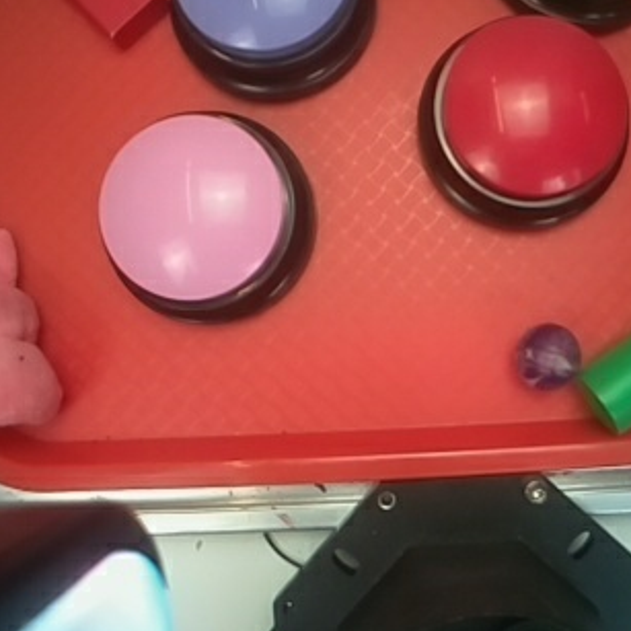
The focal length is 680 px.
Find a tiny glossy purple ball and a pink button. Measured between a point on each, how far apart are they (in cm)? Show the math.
Tiny glossy purple ball: pixel (547, 354), depth ≈ 26.2 cm
Pink button: pixel (198, 206), depth ≈ 25.1 cm
Gap in the image plane ≈ 14.3 cm
Depth gap = 26.2 - 25.1 = 1.1 cm
Straight-line distance = √(gap in the image plane² + depth gap²) = √(14.3² + 1.1²) = 14.3 cm
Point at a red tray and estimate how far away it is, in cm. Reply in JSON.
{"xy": [412, 455], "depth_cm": 27.0}
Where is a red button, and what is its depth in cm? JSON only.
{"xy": [535, 109], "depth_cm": 25.2}
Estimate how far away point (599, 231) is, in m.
0.288
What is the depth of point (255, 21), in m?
0.261
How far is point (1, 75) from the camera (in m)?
0.288
